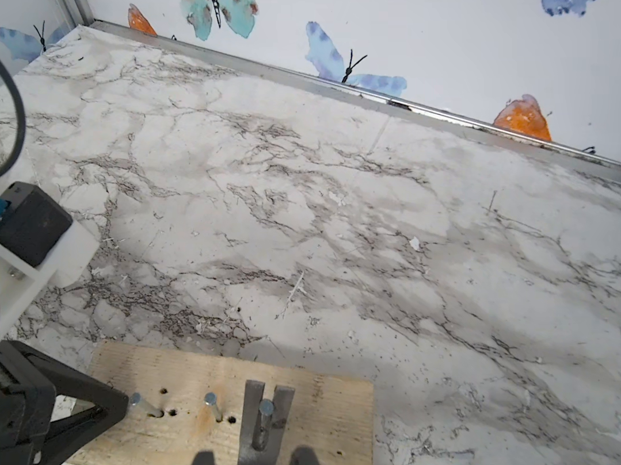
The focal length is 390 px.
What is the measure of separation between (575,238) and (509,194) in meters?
0.061

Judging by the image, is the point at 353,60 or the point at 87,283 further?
the point at 353,60

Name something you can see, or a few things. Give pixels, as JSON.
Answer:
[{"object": "nail", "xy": [266, 410]}]

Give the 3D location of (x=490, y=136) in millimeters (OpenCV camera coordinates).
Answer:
(188, -95, 464)

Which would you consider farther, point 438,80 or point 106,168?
point 438,80

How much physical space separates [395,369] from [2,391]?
0.838 ft

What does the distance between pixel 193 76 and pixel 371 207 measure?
0.986 feet

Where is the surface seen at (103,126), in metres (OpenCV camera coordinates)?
(-0.260, -0.125, 0.452)

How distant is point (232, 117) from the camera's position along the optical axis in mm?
463

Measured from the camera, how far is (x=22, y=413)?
0.467ft

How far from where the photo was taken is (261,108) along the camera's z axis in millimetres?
472

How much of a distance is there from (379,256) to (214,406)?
19.1 centimetres

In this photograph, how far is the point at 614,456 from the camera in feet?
0.930

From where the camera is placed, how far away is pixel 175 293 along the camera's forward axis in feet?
1.089

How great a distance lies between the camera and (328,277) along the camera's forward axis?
34.7 cm

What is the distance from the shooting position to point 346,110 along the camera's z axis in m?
0.470

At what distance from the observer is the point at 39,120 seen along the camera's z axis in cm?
45.6

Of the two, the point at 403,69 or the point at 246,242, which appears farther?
the point at 403,69
